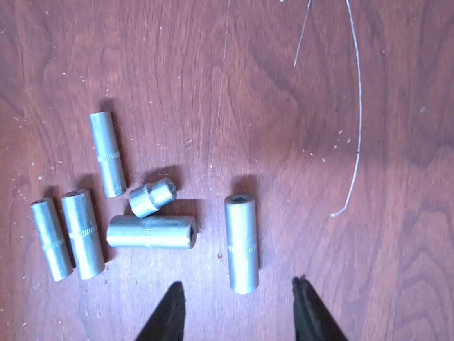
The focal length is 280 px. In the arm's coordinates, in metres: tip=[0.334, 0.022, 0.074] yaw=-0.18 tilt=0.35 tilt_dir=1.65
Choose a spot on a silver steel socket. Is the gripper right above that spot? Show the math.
Silver steel socket: at (44, 211)
Going straight down, the gripper lands at: (255, 234)
Gap right in the image: about -0.125 m
Gap up in the image: about 0.003 m
Image right, in the arm's axes = (cos(yaw), sin(yaw)) = (cos(-0.18), sin(-0.18)) = (0.984, -0.179)
Image up, in the arm's axes = (-sin(yaw), cos(yaw)) = (0.179, 0.984)
Move = gap right * image right + gap up * image up = -0.125 * (0.984, -0.179) + 0.003 * (0.179, 0.984) = (-0.122, 0.025) m
Target = tip + move = (0.334, 0.022) + (-0.122, 0.025) = (0.212, 0.047) m
Length of the move = sqrt((-0.122)^2 + 0.025^2) = 0.125 m
Lined up (within 0.02 m)? 0.125 >= 0.02, so no
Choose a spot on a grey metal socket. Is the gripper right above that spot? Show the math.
Grey metal socket: at (159, 232)
Going straight down, the gripper lands at: (255, 234)
Gap right in the image: about -0.052 m
Gap up in the image: about -0.001 m
Image right, in the arm's axes = (cos(yaw), sin(yaw)) = (cos(-0.18), sin(-0.18)) = (0.984, -0.179)
Image up, in the arm's axes = (-sin(yaw), cos(yaw)) = (0.179, 0.984)
Move = gap right * image right + gap up * image up = -0.052 * (0.984, -0.179) + (-0.001) * (0.179, 0.984) = (-0.051, 0.008) m
Target = tip + move = (0.334, 0.022) + (-0.051, 0.008) = (0.283, 0.030) m
Length of the move = sqrt((-0.051)^2 + 0.008^2) = 0.052 m
Lined up (within 0.02 m)? 0.052 >= 0.02, so no
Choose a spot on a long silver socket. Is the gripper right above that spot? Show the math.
Long silver socket: at (77, 201)
Going straight down, the gripper lands at: (255, 234)
Gap right in the image: about -0.102 m
Gap up in the image: about 0.011 m
Image right, in the arm's axes = (cos(yaw), sin(yaw)) = (cos(-0.18), sin(-0.18)) = (0.984, -0.179)
Image up, in the arm's axes = (-sin(yaw), cos(yaw)) = (0.179, 0.984)
Move = gap right * image right + gap up * image up = -0.102 * (0.984, -0.179) + 0.011 * (0.179, 0.984) = (-0.098, 0.029) m
Target = tip + move = (0.334, 0.022) + (-0.098, 0.029) = (0.236, 0.051) m
Length of the move = sqrt((-0.098)^2 + 0.029^2) = 0.102 m
Lined up (within 0.02 m)? 0.102 >= 0.02, so no
